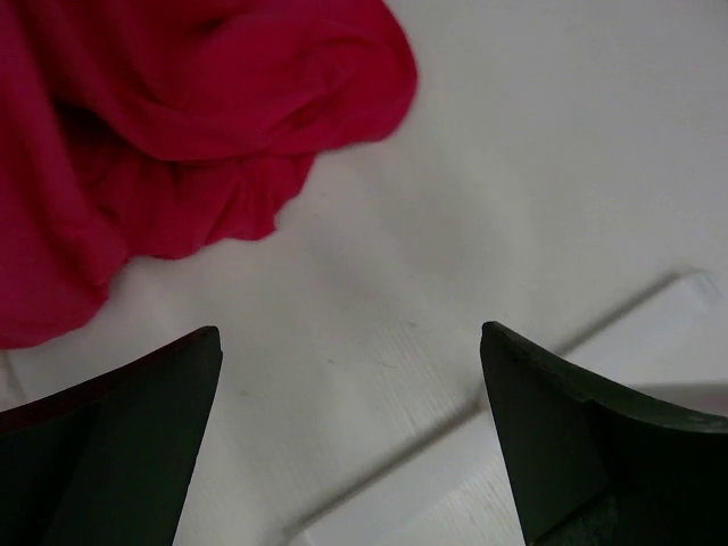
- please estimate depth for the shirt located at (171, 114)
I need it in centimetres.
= 25.7
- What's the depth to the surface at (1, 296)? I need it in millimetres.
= 209
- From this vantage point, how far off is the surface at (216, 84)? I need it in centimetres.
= 27.0
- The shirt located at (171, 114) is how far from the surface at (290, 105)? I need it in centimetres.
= 7.2
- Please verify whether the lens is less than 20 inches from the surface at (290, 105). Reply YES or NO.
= YES
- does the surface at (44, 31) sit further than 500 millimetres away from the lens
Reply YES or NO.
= NO
